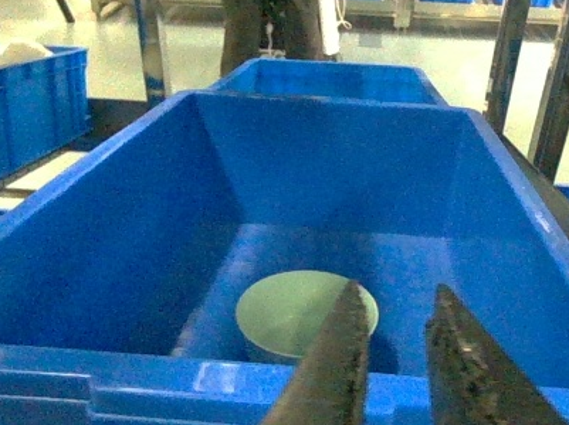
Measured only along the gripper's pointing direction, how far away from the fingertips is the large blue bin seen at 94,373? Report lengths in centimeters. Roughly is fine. 8 cm
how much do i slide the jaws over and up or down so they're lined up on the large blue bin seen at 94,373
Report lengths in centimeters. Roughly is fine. 11 cm to the left and 11 cm down
